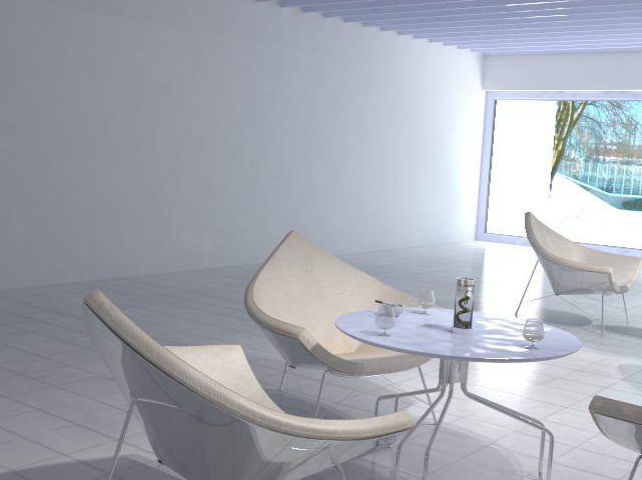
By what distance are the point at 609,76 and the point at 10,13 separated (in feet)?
24.2

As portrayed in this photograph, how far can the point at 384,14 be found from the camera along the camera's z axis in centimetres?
902

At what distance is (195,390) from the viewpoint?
2054 millimetres

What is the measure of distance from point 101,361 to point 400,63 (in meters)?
6.68

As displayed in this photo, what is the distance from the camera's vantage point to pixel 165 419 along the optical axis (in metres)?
2.20

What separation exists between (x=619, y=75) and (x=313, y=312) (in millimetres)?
8110

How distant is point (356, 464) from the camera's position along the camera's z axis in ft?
10.6

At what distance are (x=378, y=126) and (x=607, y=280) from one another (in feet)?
15.1

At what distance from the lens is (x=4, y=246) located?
6298 millimetres

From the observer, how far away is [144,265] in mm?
7419

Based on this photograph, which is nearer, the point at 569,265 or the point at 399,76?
the point at 569,265

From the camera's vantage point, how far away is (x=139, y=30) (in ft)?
23.3

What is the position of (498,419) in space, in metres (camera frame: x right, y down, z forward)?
(0.77, 0.78, 3.92)

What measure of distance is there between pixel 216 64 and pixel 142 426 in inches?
230

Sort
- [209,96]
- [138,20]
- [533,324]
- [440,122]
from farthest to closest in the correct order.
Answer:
[440,122]
[209,96]
[138,20]
[533,324]

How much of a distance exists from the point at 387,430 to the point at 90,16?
5344 millimetres

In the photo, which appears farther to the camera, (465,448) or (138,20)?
(138,20)

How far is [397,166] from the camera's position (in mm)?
10436

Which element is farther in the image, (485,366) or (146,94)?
(146,94)

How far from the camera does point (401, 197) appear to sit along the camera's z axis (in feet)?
34.7

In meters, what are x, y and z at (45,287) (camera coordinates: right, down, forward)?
(-2.06, 0.36, 6.52)

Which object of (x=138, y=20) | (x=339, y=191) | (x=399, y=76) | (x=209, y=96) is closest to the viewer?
(x=138, y=20)

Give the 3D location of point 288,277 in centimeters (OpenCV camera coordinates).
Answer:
(-14, 17, 392)
